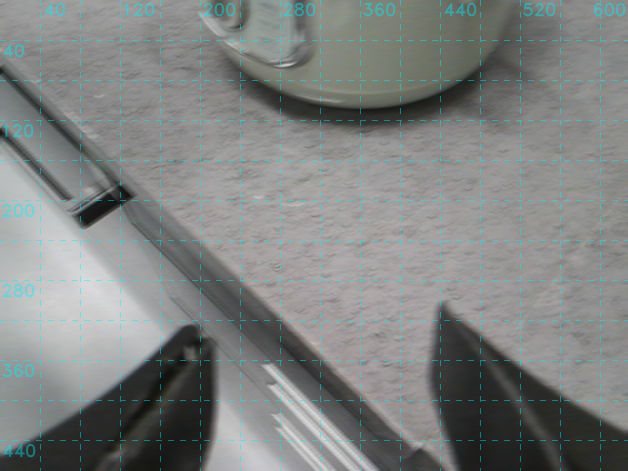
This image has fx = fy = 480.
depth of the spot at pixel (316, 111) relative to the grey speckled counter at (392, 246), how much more 66 millimeters.
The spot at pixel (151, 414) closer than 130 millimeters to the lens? Yep.
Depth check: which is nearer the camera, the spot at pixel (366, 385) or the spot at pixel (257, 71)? The spot at pixel (366, 385).
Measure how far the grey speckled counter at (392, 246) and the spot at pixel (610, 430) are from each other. 247 millimeters.
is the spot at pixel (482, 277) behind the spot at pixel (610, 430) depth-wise Yep.
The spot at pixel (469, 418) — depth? 92 millimeters.
